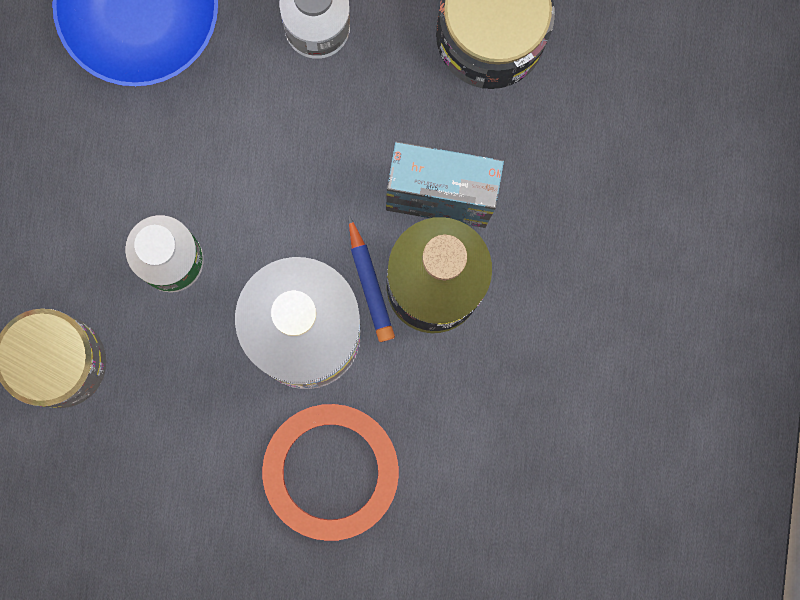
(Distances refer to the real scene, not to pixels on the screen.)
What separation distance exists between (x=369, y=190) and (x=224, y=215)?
0.119 m

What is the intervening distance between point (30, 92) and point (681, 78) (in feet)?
1.731

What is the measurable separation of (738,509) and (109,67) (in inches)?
24.30

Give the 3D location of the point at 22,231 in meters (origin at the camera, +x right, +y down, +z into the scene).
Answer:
(-0.304, -0.055, 1.907)

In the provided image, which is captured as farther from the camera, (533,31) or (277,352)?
(533,31)

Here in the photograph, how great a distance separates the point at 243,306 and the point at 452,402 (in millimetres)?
295

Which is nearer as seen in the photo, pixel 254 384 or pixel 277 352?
pixel 277 352

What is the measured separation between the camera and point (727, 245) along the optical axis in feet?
6.277

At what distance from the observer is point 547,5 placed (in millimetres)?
1802

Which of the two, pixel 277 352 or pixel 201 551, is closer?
pixel 277 352

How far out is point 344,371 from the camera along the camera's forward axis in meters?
1.868

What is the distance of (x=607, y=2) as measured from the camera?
1924 mm

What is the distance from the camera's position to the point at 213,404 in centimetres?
190.0

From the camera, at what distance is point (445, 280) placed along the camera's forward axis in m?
1.634

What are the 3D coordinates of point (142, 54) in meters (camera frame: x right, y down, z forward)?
(-0.208, -0.198, 1.913)

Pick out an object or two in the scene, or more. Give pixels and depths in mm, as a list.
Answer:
- can [50,359]: 1791 mm
- box [443,184]: 1751 mm

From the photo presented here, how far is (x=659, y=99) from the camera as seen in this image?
192.0 cm

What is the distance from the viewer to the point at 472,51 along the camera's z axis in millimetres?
1799
